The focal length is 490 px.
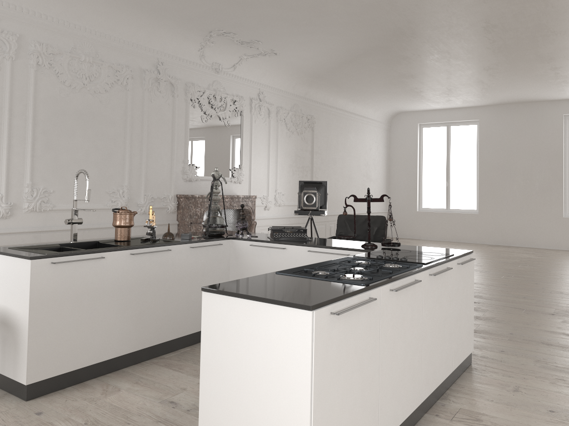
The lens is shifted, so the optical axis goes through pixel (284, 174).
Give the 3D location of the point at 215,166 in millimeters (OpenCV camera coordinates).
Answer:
(-1217, -126, 8711)

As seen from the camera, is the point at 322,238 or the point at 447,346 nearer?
the point at 447,346

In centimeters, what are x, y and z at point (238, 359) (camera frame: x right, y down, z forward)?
(-19, 79, 207)

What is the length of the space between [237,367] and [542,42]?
7857 millimetres

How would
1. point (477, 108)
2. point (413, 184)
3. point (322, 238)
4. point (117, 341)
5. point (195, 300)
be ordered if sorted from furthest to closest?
1. point (413, 184)
2. point (477, 108)
3. point (322, 238)
4. point (195, 300)
5. point (117, 341)

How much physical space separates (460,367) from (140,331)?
2397mm

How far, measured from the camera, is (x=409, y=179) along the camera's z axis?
48.4 feet

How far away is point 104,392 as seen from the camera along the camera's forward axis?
3.16 m

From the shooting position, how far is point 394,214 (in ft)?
49.2

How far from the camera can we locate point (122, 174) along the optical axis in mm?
7082

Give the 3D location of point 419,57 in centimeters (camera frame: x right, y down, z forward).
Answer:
(246, -212, 896)

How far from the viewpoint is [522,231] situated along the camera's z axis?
13.0 meters

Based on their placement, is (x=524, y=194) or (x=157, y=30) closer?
(x=157, y=30)

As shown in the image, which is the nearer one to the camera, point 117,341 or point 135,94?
point 117,341

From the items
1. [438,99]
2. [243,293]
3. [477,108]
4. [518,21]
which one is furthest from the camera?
[477,108]

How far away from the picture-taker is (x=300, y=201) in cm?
862

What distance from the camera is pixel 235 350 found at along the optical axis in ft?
6.83

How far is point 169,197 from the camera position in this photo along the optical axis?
7804 mm

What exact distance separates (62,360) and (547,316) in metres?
4.91

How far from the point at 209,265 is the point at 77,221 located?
1.16m

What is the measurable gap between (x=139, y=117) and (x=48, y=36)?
1.67 meters

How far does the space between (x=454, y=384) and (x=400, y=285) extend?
4.37ft

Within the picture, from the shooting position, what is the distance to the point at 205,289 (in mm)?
2186
